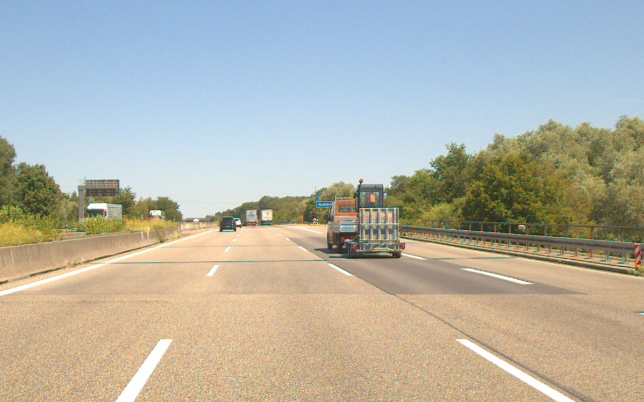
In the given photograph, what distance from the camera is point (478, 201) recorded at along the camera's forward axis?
191ft

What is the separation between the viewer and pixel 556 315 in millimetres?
13816

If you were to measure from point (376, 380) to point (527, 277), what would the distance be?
14.7 m

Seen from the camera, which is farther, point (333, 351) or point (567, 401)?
point (333, 351)

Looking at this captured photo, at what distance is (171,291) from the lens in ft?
58.3

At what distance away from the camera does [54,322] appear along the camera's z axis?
12614mm

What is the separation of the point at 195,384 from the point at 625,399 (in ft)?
12.6

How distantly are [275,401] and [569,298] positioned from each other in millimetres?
10915

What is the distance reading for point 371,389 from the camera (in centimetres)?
787

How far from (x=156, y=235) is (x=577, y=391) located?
161 ft

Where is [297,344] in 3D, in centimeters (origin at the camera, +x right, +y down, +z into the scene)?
(-30, 167, 1056)

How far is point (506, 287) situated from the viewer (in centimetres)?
1920

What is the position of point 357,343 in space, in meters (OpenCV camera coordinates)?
(0.43, 1.68, 10.71)

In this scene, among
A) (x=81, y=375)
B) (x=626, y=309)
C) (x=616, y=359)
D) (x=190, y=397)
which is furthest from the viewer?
(x=626, y=309)

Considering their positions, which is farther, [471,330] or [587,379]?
[471,330]

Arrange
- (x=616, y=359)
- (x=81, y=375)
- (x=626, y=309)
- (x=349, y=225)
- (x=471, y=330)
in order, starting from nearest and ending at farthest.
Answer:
(x=81, y=375)
(x=616, y=359)
(x=471, y=330)
(x=626, y=309)
(x=349, y=225)

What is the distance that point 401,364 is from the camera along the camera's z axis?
9.27m

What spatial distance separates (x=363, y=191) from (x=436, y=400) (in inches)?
1010

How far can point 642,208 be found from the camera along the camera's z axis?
79858 mm

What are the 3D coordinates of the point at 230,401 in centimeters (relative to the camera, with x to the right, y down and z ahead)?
(-77, 163, 734)

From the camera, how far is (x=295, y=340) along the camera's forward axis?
10.9 metres

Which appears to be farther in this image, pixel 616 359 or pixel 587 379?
pixel 616 359

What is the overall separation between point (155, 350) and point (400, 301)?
7.06 metres
